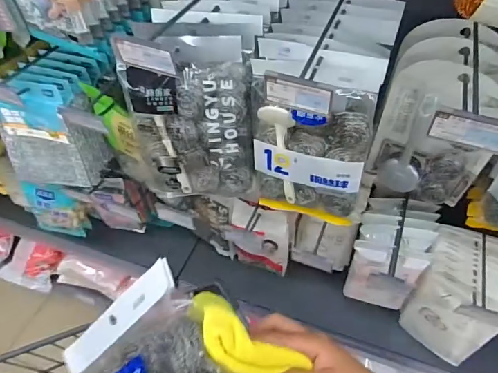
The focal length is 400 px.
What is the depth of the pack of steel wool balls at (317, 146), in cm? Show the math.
Endpoints: (338, 61), (338, 217)
True size ~ 24.4 cm
Size in pixels = 217 - 61 = 156 px
Distance = focal length * true size / size in pixels = 400 * 24.4 / 156 = 62.6 cm
